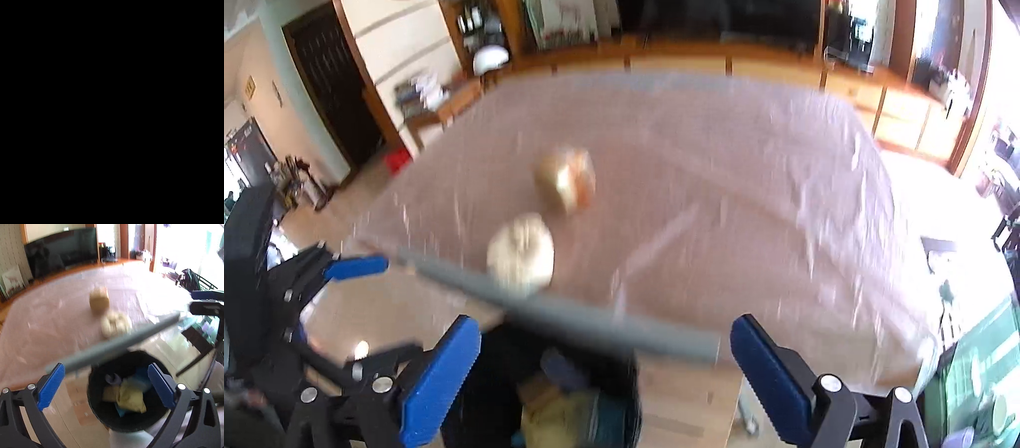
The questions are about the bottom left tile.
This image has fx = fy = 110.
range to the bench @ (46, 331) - 20 centimeters.
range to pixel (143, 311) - 24 centimeters.
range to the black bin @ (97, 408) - 23 centimeters.
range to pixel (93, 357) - 15 centimeters.
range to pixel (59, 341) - 18 centimeters.
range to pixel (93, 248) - 135 centimeters.
